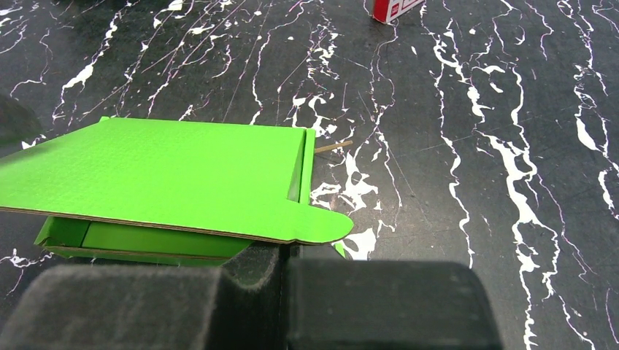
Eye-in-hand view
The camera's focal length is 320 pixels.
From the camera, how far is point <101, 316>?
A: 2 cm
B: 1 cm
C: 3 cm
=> C
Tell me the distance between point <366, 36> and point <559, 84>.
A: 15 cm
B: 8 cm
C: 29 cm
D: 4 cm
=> A
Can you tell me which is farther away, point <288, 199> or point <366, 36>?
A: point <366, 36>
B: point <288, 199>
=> A
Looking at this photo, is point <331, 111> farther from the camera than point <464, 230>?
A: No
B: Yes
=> B
